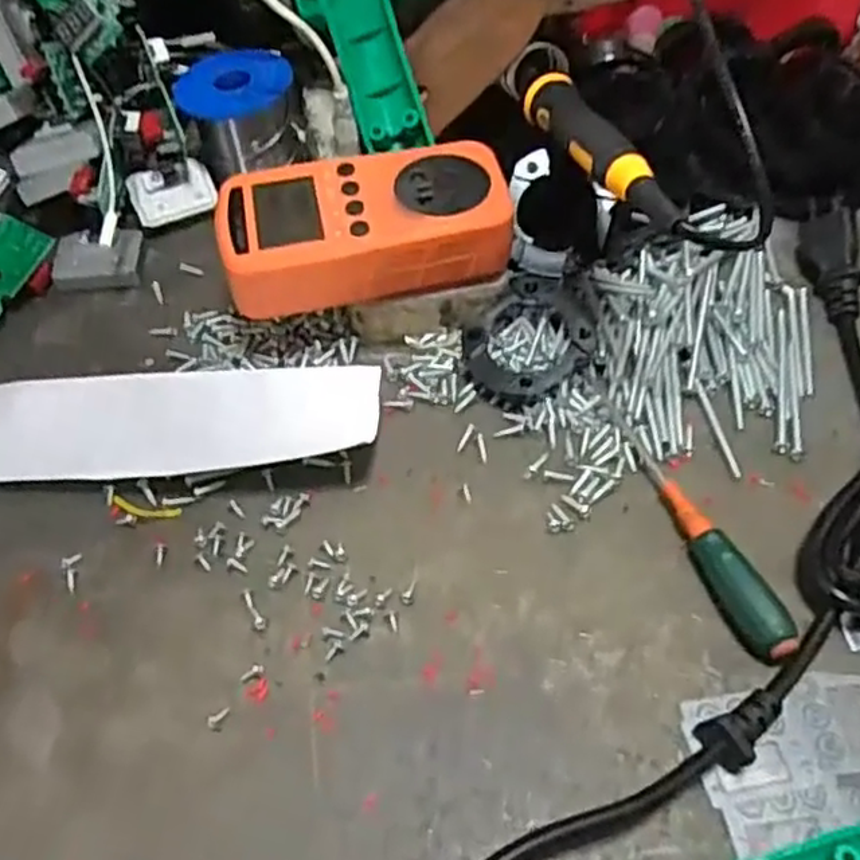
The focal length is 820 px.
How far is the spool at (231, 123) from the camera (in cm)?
46.0
